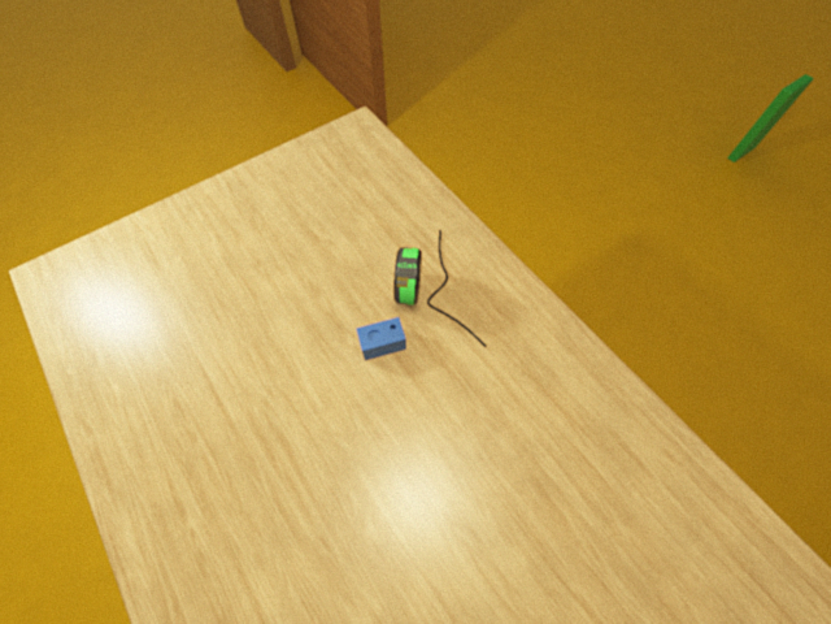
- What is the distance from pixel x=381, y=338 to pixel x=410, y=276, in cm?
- 10 centimeters.
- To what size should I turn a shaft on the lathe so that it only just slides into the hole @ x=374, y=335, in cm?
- 2 centimeters.
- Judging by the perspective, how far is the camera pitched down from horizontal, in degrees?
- 62°.
